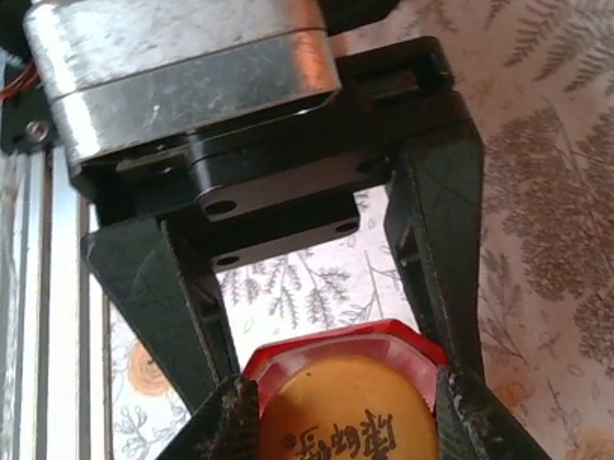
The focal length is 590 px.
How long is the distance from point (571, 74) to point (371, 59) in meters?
0.225

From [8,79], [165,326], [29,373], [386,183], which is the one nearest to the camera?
[165,326]

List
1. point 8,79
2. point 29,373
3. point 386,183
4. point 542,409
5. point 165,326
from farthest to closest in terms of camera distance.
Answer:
point 8,79 > point 29,373 > point 542,409 > point 386,183 > point 165,326

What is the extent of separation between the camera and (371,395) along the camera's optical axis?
0.092m

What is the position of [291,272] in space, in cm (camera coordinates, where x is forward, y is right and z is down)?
(34.3, -0.8, 2.4)

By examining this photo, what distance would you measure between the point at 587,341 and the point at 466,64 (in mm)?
172

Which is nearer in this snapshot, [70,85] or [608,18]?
[70,85]

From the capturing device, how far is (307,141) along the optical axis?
141 mm

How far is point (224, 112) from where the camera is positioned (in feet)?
0.271

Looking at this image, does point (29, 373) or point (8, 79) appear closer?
point (29, 373)

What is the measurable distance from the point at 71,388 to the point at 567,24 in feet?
1.205

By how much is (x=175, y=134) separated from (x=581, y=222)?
0.268 metres

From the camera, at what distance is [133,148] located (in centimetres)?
8.8

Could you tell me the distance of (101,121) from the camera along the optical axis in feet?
0.269

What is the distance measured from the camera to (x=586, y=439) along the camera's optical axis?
271 mm

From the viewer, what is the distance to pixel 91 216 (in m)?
0.400

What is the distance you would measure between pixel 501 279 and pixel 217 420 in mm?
255

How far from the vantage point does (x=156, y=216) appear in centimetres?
14.6

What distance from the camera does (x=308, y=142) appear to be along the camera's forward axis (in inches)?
5.55

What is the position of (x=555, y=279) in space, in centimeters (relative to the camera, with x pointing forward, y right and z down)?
(29.6, 12.7, 2.5)

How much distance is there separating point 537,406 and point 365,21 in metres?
0.239

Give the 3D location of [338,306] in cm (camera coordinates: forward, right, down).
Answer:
(32.8, 1.8, 4.2)
